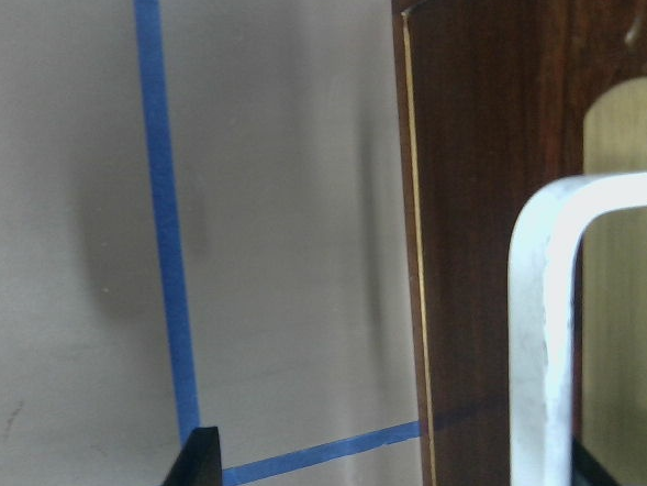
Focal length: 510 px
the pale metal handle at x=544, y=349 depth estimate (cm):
12
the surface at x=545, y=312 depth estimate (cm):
12
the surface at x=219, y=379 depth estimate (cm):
24
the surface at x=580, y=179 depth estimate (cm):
13
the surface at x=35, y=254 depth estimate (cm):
21
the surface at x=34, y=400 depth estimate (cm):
21
